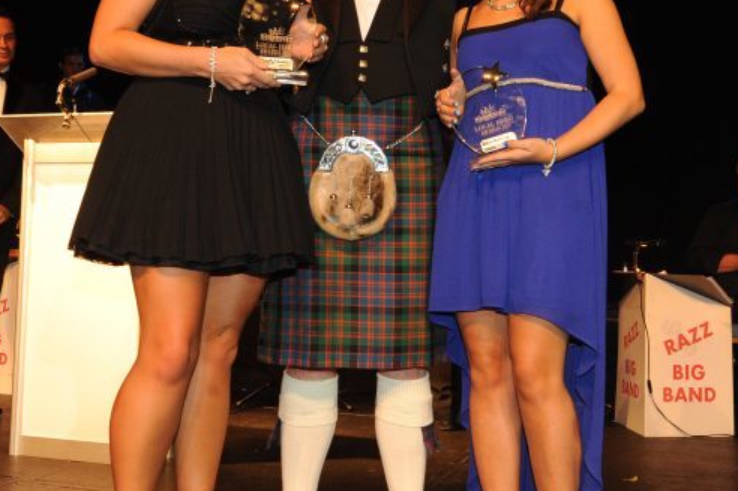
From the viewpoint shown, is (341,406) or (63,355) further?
(341,406)

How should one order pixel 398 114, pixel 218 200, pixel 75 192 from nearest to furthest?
pixel 218 200 → pixel 398 114 → pixel 75 192

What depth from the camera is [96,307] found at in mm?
3659

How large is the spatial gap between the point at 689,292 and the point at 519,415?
267cm

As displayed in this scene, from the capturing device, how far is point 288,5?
6.10 ft

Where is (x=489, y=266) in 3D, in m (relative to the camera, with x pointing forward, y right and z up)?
(2.11, 0.24, -0.04)

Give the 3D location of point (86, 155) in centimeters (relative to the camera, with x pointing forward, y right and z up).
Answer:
(364, -101, 32)

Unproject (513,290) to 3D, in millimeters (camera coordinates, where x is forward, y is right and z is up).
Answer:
(2090, 290, -88)

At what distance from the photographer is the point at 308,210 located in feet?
6.84

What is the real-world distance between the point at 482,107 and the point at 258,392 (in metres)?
3.37

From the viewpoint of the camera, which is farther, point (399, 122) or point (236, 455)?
point (236, 455)

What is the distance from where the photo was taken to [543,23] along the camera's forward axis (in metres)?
2.15

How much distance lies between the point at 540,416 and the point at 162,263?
819 millimetres

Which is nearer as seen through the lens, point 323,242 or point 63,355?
point 323,242

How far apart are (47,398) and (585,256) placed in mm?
2318

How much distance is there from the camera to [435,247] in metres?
2.23

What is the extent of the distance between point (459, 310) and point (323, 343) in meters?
0.32

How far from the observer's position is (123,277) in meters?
3.61

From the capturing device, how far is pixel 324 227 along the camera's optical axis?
2249 millimetres

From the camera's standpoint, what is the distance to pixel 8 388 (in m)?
5.39

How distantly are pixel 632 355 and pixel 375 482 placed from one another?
1843mm

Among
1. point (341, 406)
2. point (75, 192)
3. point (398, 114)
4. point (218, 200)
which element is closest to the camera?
point (218, 200)

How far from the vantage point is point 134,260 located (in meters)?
1.89
